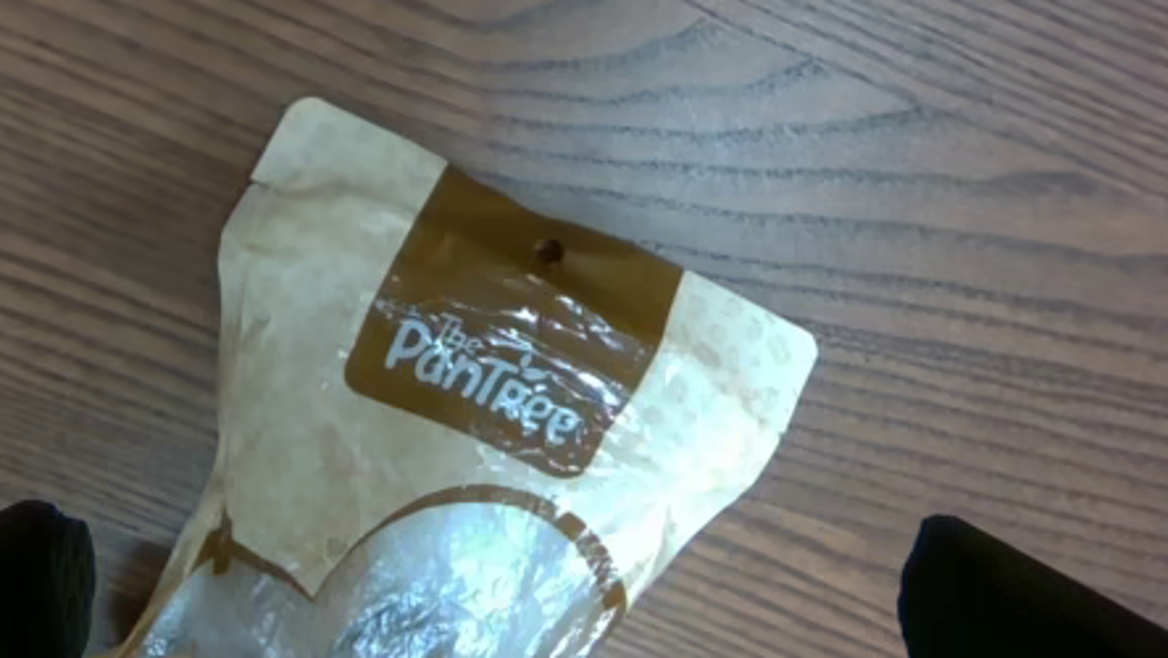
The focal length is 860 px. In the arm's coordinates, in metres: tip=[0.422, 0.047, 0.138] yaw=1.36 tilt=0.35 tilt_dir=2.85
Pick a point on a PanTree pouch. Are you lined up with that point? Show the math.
PanTree pouch: pixel (506, 396)
Spot straight below the gripper: (473, 340)
Error right in the image ≈ 0.008 m
Error up in the image ≈ -0.015 m
Image right, in the arm's axes = (cos(yaw), sin(yaw)) = (cos(1.36), sin(1.36)) = (0.209, 0.978)
Image up, in the arm's axes = (-sin(yaw), cos(yaw)) = (-0.978, 0.209)
Move = error right × image right + error up × image up = 0.008 × (0.209, 0.978) + (-0.015) × (-0.978, 0.209) = (0.016, 0.005) m
New position = tip + move = (0.422, 0.047) + (0.016, 0.005) = (0.438, 0.052) m
Length of the move = √(0.016² + 0.005²) = 0.017 m
Lined up (within 0.02 m)? 0.017 < 0.02, so yes
